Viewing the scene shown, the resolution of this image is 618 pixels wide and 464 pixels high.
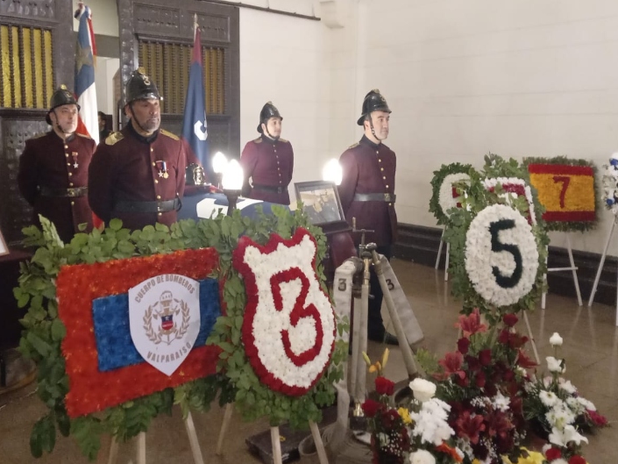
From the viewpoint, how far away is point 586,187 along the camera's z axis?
16.1 feet

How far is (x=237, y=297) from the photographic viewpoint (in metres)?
1.90

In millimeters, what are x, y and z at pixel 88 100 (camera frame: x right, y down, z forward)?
(-1659, -992, 4398)

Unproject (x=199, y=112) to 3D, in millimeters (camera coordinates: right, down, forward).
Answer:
(-967, -1051, 5178)

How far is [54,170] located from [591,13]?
4.42 metres

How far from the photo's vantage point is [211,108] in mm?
6145

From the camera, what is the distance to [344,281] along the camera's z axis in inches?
96.6

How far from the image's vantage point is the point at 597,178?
5.02 meters

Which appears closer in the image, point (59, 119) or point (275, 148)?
point (59, 119)

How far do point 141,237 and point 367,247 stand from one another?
1038 millimetres

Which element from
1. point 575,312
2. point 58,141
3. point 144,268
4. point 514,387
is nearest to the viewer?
point 144,268

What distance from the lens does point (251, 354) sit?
6.13 ft

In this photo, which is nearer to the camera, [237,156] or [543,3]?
[543,3]

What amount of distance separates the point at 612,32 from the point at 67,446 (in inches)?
195

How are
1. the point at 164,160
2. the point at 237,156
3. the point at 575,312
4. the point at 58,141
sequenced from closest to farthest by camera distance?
the point at 164,160 < the point at 58,141 < the point at 575,312 < the point at 237,156

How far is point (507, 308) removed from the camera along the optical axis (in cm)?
310

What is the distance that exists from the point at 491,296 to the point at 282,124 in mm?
4361

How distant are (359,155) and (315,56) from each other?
11.5ft

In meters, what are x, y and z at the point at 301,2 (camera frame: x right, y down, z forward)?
(-0.09, -2.66, 6.84)

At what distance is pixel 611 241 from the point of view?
499 cm

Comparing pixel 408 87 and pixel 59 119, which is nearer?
pixel 59 119

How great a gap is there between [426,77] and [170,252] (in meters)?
5.15

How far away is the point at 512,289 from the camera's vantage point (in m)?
2.98
